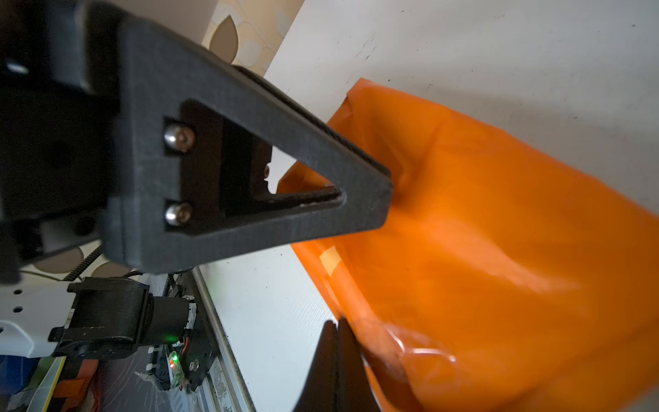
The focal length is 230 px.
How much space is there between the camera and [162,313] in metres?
0.33

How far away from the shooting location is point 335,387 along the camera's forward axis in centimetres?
6.3

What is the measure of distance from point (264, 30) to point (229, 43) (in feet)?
0.32

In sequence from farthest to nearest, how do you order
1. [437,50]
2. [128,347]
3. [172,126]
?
[128,347]
[437,50]
[172,126]

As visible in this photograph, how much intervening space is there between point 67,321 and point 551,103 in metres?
0.52

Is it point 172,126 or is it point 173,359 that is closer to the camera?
point 172,126

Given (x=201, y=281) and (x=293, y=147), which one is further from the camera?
(x=201, y=281)

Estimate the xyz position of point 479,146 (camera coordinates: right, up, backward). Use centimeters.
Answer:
(4.4, 1.6, -7.2)

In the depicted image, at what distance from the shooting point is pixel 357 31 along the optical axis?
378 millimetres

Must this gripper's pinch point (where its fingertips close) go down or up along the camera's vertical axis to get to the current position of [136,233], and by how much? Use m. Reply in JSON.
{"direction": "up", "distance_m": 0.042}

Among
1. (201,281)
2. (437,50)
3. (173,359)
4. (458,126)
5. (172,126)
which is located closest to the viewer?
(172,126)

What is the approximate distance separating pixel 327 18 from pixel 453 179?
1.672 ft

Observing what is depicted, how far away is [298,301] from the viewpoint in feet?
0.88

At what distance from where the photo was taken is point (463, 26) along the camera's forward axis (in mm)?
257

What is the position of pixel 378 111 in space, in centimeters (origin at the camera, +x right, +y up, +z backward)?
(1.8, 3.7, -10.1)

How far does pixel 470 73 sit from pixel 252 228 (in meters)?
0.26

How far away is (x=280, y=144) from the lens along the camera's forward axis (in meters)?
0.06

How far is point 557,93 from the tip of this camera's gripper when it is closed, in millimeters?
235

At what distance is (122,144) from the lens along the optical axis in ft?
0.19

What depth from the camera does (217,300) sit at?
0.37 meters

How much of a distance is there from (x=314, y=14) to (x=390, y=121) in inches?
21.09

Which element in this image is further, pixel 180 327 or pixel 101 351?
pixel 180 327

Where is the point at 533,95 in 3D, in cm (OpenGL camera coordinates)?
(16.4, 8.2, -19.2)

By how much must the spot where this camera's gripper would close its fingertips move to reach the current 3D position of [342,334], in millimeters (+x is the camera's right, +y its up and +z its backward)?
(3, 6, 13)

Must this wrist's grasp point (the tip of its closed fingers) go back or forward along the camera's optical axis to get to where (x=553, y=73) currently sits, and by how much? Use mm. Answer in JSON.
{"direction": "forward", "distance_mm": 94}

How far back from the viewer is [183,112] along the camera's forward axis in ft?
0.19
